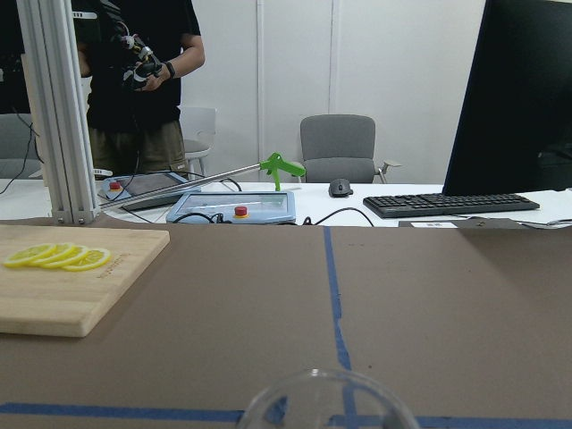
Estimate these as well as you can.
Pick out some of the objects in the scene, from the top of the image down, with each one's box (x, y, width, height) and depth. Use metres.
black monitor: [442, 0, 130, 195]; 0.698 m
gray office chair: [300, 114, 100, 69]; 2.374 m
green grabber tool: [100, 153, 206, 56]; 1.206 m
black computer mouse: [329, 179, 24, 19]; 1.211 m
black computer keyboard: [363, 193, 177, 25]; 1.065 m
red button: [234, 206, 14, 11]; 0.920 m
wooden cutting board: [0, 225, 170, 112]; 0.410 m
yellow lemon slice: [29, 242, 47, 24]; 0.499 m
yellow lemon slice: [3, 243, 53, 24]; 0.488 m
yellow lemon slice: [39, 245, 50, 24]; 0.501 m
yellow lemon slice: [62, 248, 49, 24]; 0.500 m

